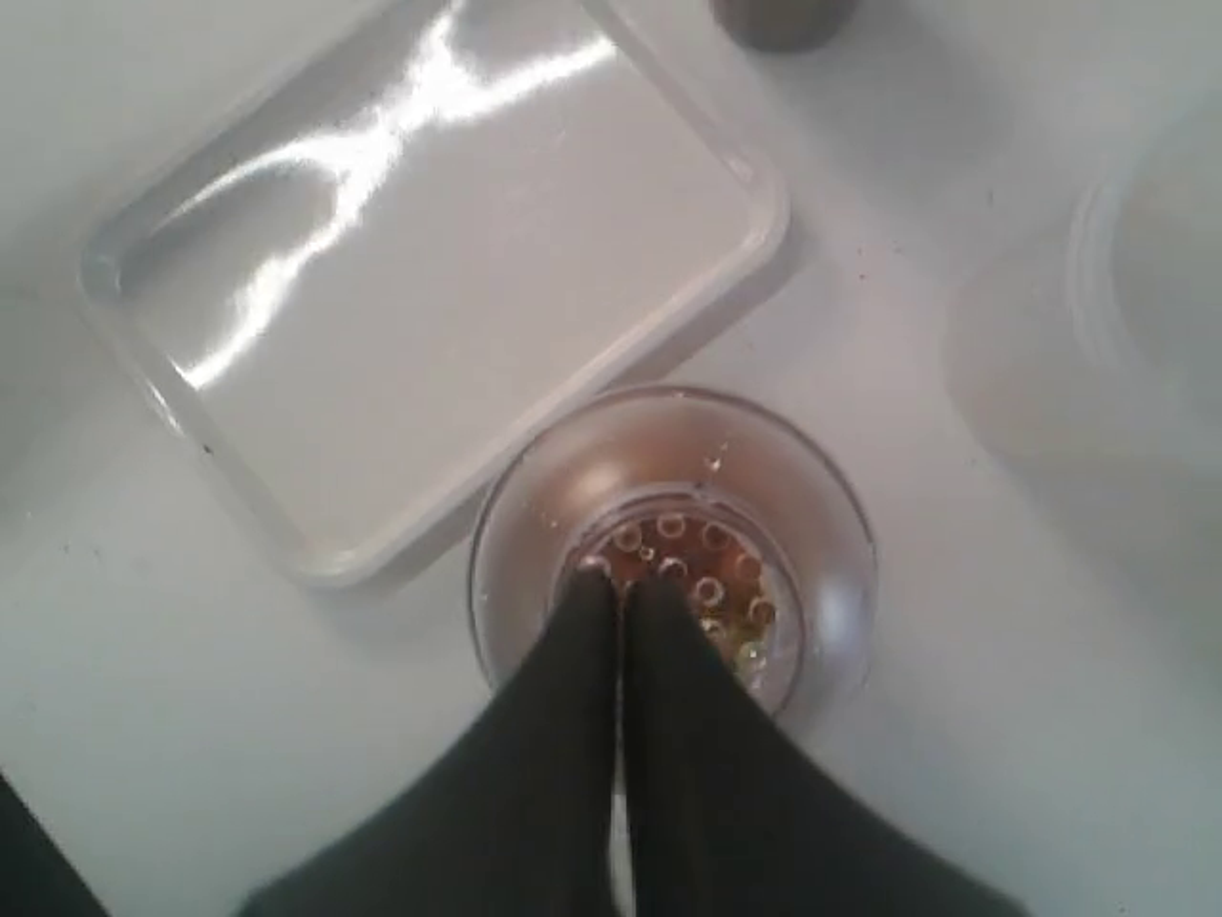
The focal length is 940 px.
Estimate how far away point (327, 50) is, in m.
0.38
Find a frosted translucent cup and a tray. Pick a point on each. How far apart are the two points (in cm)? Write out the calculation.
Frosted translucent cup: pixel (1146, 308), depth ≈ 35.1 cm
Tray: pixel (442, 268), depth ≈ 36.5 cm
Gap in the image plane ≈ 26.4 cm
Depth gap = 36.5 − 35.1 = 1.4 cm
Total distance = √(gap in the image plane² + depth gap²) = √(26.4² + 1.4²) = 26.4 cm
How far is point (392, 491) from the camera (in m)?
0.36
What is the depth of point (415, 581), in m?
0.35
